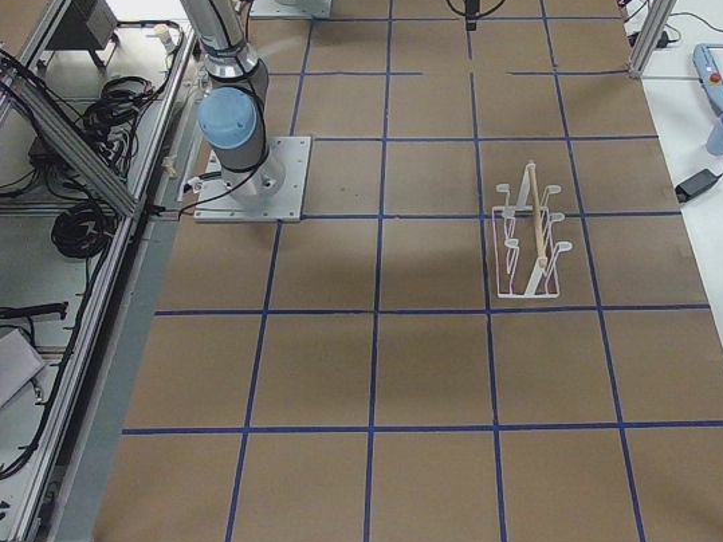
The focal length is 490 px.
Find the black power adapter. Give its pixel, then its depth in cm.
(686, 191), 128.4 cm
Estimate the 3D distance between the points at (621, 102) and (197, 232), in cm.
114.5
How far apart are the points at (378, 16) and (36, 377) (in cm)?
161.7
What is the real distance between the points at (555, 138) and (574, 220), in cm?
25.4
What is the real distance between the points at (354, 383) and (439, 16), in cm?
115.0
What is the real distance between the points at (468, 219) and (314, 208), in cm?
37.2
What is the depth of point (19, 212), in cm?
195.9
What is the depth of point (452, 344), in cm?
103.0
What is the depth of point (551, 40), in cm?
149.4
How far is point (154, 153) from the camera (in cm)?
213.6
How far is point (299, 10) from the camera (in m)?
1.552
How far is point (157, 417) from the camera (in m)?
0.956
